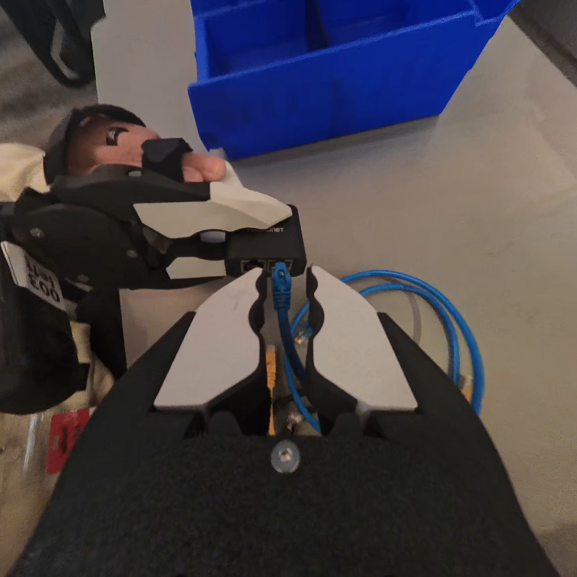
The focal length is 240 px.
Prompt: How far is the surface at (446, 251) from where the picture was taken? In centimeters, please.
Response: roughly 24.9 cm

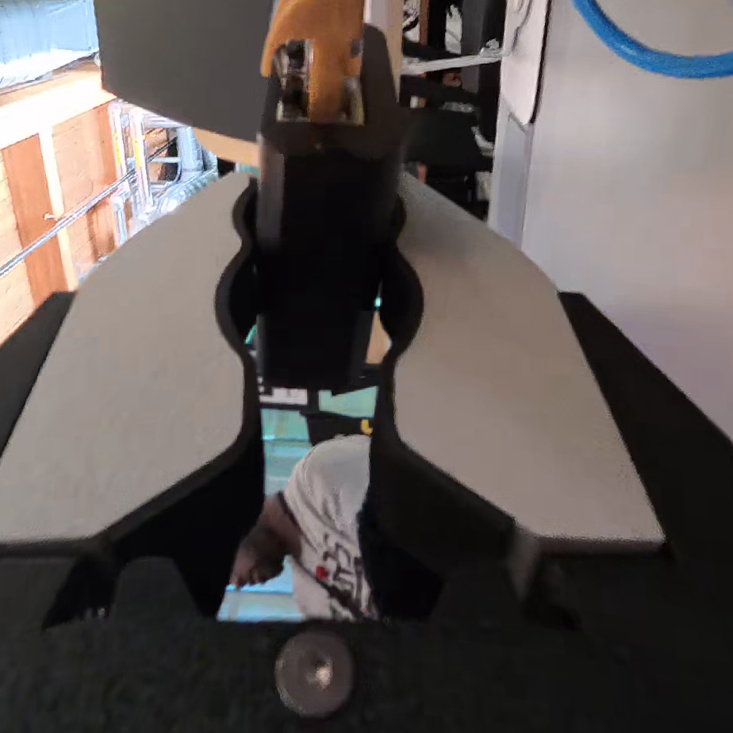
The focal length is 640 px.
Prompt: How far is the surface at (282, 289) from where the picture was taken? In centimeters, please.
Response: roughly 10.3 cm

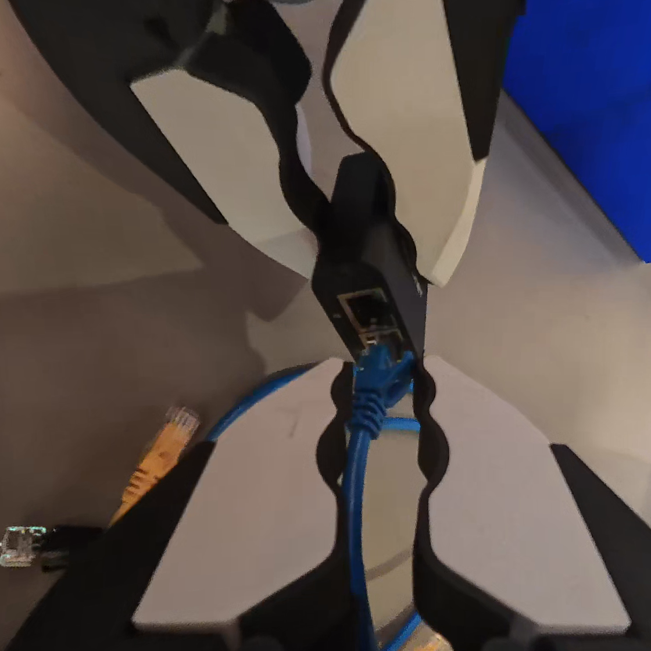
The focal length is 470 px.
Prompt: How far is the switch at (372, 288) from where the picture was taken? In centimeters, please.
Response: roughly 12.8 cm

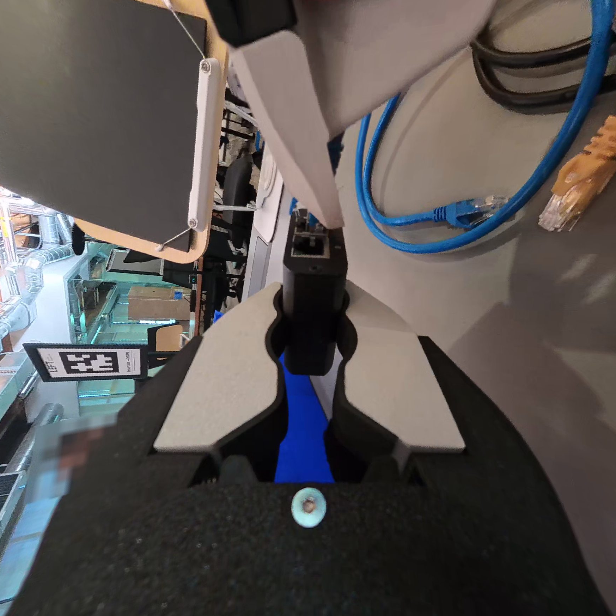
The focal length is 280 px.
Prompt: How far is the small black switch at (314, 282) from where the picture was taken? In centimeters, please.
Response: roughly 9.0 cm

